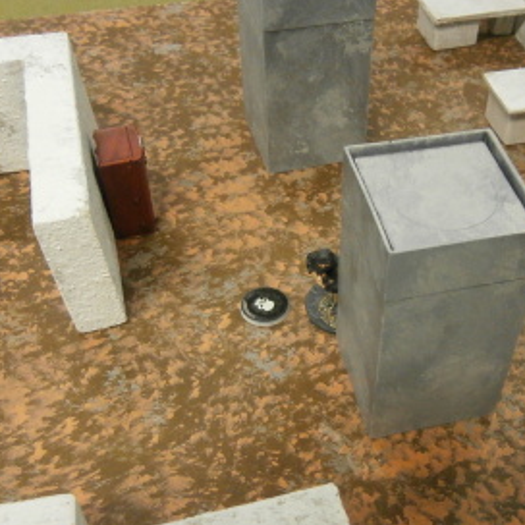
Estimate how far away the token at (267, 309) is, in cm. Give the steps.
Edge pixels: (240, 306), (289, 306)
Physical span ≈ 3.1 cm
Apparent span = 289 - 240 = 49 px
Focal length ≈ 780 px
Depth = focal length * physical span / apparent span = 780 * 3.1 / 49 = 49.3 cm
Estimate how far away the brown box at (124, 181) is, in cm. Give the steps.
Edge pixels: (114, 126), (131, 237)
Physical span ≈ 7.4 cm
Apparent span = sqrt((131 - 114)^2 + (237 - 126)^2) = 112 px
Depth = focal length * physical span / apparent span = 780 * 7.4 / 112 = 51.5 cm
